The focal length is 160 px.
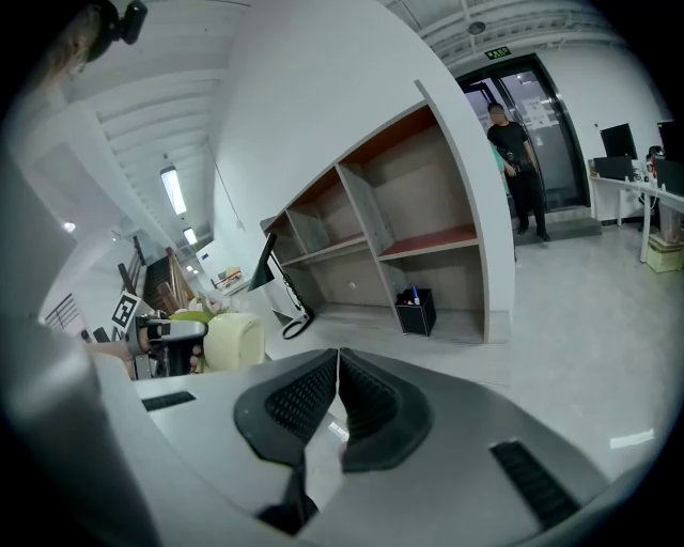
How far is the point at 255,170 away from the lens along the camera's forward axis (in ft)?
2.965

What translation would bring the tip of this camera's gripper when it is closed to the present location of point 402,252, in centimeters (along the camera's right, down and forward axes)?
(15.5, -9.8, 27.2)

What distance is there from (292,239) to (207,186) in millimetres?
2712

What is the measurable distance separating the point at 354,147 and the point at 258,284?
26.37 inches

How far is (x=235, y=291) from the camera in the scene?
4.315ft

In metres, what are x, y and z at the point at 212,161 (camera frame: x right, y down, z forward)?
(-1.687, -1.423, 1.510)

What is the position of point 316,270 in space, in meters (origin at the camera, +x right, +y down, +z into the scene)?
(-0.144, -0.002, 0.914)

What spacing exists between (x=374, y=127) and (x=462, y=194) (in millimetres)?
313

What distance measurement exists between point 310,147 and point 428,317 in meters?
0.754

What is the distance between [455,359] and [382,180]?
21.19 inches

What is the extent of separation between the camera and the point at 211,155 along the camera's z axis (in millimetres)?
1461

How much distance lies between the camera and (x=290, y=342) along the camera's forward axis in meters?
0.730

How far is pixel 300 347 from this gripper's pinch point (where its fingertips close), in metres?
0.645

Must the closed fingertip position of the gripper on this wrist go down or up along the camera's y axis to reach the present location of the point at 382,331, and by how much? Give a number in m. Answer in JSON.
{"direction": "down", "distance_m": 0.166}

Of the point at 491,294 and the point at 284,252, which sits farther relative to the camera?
the point at 284,252

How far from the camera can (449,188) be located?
34.1 centimetres

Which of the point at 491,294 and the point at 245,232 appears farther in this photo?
the point at 245,232

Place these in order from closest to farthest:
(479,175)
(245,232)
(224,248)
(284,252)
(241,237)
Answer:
(479,175) < (284,252) < (245,232) < (241,237) < (224,248)

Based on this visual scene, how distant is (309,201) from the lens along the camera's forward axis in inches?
25.64

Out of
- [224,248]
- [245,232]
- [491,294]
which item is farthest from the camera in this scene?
[224,248]

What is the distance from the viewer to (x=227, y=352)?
0.670 ft

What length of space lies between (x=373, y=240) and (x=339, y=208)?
0.864 feet

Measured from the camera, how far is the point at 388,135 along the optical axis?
0.293m

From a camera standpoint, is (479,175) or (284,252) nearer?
(479,175)

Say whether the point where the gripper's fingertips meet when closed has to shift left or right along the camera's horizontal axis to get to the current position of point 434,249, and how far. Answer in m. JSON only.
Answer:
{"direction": "right", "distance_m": 0.207}

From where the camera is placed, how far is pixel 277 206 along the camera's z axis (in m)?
0.911

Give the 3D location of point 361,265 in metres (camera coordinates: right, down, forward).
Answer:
(0.083, -0.024, 0.675)
